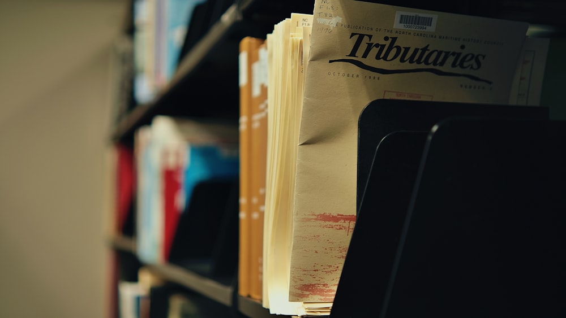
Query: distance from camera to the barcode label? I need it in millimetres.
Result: 805 mm
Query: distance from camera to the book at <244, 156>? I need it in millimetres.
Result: 968 mm
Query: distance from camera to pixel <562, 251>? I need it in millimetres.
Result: 714 mm
